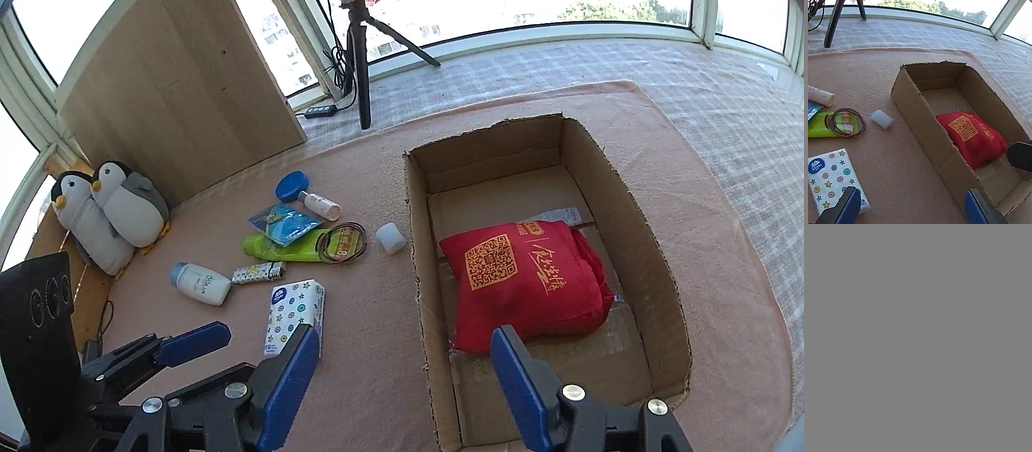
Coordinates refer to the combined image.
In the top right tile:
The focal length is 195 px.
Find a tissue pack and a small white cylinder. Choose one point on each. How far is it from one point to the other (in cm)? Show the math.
Tissue pack: pixel (836, 179), depth ≈ 19.4 cm
Small white cylinder: pixel (881, 119), depth ≈ 28.6 cm
Gap in the image plane ≈ 8.1 cm
Depth gap = 28.6 − 19.4 = 9.2 cm
Straight-line distance = √(gap in the image plane² + depth gap²) = √(8.1² + 9.2²) = 12.3 cm
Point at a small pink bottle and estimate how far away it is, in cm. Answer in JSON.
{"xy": [815, 95], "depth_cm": 25.8}
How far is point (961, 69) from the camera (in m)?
0.376
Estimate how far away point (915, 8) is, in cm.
58.7
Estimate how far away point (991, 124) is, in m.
0.364
